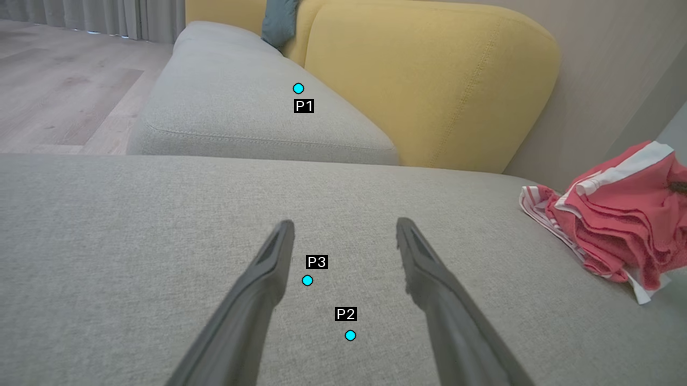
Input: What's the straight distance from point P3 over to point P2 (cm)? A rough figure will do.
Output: 5
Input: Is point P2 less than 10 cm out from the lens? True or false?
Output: False
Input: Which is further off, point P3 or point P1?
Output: point P1
